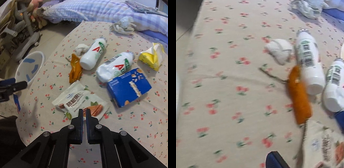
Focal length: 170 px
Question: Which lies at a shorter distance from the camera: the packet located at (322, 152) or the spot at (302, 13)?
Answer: packet located at (322, 152)

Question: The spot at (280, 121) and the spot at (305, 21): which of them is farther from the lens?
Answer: spot at (305, 21)

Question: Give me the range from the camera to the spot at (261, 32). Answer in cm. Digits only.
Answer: 26.7

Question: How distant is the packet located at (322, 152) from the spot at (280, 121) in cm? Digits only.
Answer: 7.2

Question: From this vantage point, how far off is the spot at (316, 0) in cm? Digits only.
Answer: 32.8

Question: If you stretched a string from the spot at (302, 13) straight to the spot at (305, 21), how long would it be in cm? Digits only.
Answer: 2.2

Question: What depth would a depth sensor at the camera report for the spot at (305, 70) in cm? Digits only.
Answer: 22.8

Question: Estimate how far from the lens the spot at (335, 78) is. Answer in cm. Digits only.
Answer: 25.0

